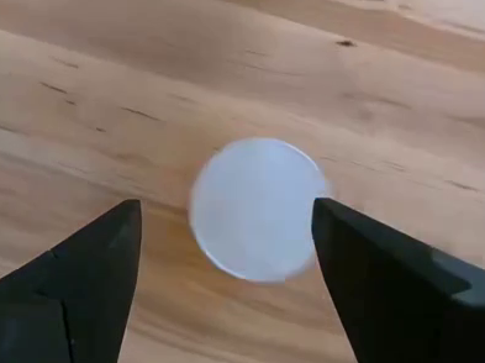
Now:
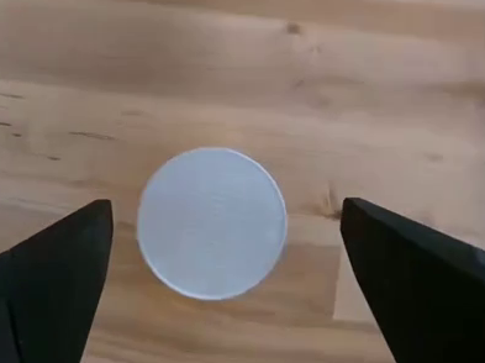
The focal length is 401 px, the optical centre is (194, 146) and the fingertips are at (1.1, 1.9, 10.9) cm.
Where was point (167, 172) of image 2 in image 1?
[223, 159]
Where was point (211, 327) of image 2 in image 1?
[229, 315]
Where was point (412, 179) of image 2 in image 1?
[439, 204]
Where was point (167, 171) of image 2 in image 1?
[223, 157]
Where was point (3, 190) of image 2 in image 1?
[48, 153]
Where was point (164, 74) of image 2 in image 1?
[218, 67]
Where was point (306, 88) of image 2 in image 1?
[352, 99]
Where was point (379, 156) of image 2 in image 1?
[410, 176]
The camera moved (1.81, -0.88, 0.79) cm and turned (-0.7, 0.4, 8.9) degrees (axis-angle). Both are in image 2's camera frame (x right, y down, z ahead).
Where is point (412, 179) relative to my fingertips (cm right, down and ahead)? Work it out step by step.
In image 1: (439, 204)
Lens distortion: small
Corrected for the turn = (439, 204) rotated by (0.7, -0.4, -8.9) degrees = (441, 161)
Parallax in x = 441 - 412 = 29 px
Pixels from centre = 441 - 194 = 247 px
Depth = (focal length * move right - pixels from centre * move ahead) / parallax = (401 * 1.81 - 247 * 0.79) / 29 = (725.81 - 195.13) / 29 = 530.68 / 29 = 18.3 cm
Right of the camera = (x - centre x) * depth / focal length = (412 - 194) * 18.3 / 401 = 9.9 cm
Down from the camera = (y - centre y) * depth / focal length = (179 - 146) * 18.3 / 401 = 1.5 cm
Offset = (right, down, depth) - fingertips = (9.9, 1.5, 18.3) - (1.1, 1.9, 10.9) = (8.8, -0.4, 7.4) cm
Would closing now pinch that exact spot? no
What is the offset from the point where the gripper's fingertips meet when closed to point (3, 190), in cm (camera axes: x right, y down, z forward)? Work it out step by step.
In image 1: (48, 153)
Lens distortion: small
Corrected for the turn = (48, 153) rotated by (0.7, -0.4, -8.9) degrees = (47, 171)
Parallax in x = 47 - 3 = 44 px
Pixels from centre = 47 - 194 = -147 px
Depth = (focal length * move right - pixels from centre * move ahead) / parallax = (401 * 1.81 - (-147) * 0.79) / 44 = (725.81 - (-116.13)) / 44 = 841.94 / 44 = 19.1 cm
Right of the camera = (x - centre x) * depth / focal length = (3 - 194) * 19.1 / 401 = -9.1 cm
Down from the camera = (y - centre y) * depth / focal length = (190 - 146) * 19.1 / 401 = 2.1 cm
Offset = (right, down, depth) - fingertips = (-9.1, 2.1, 19.1) - (1.1, 1.9, 10.9) = (-10.2, 0.2, 8.2) cm
Would closing now pinch that exact spot? no
